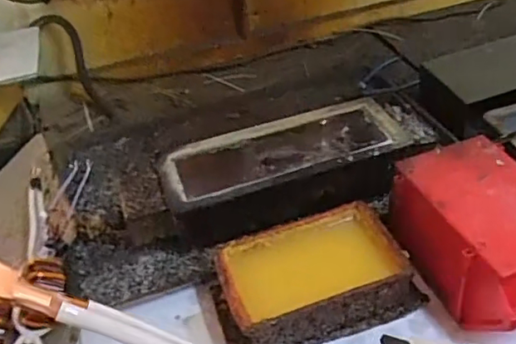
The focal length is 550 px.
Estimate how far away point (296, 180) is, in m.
0.761
